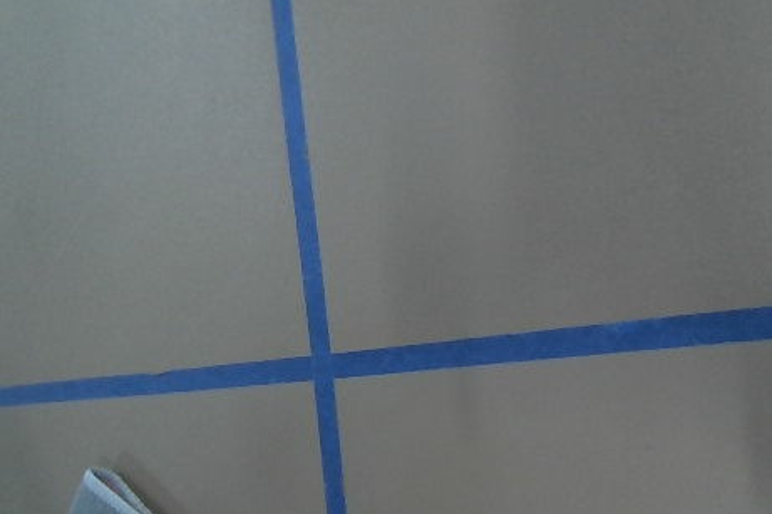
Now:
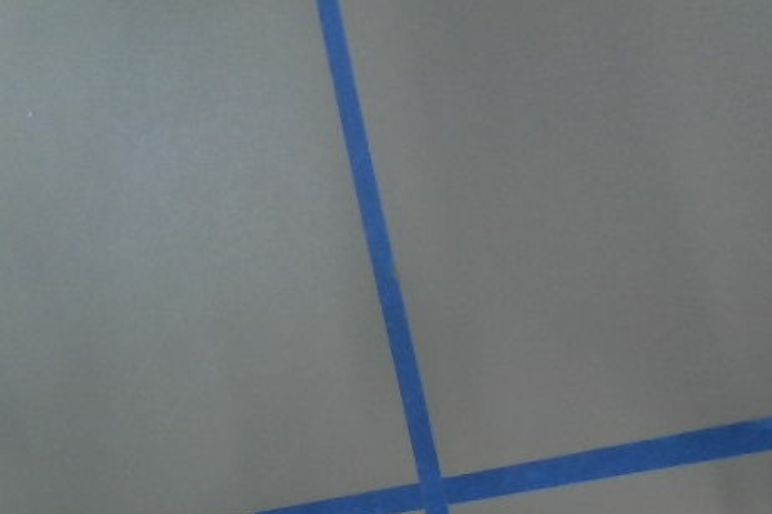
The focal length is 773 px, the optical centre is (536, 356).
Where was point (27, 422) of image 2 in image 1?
out of view
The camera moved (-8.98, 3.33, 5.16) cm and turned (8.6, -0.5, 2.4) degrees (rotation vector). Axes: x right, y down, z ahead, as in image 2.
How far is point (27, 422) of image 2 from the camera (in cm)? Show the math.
Same point in image 1: out of view, so can't triangulate
Estimated depth ≈ 38.1 cm
